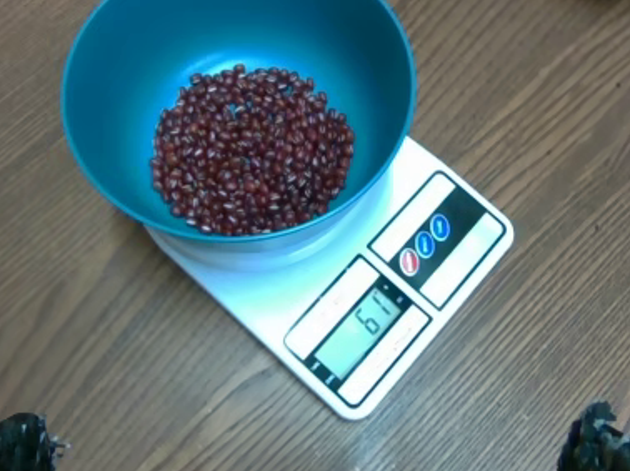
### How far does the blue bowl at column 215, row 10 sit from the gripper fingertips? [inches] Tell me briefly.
That's about 11.0 inches.

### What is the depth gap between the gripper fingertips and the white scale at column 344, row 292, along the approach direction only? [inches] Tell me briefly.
7.6 inches in the pointing direction.

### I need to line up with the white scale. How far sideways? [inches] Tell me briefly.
I'd say 0.6 inches to the right.

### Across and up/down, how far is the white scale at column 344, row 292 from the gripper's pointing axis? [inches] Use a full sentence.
Move the gripper 0.6 inches to the right and 3.2 inches down.

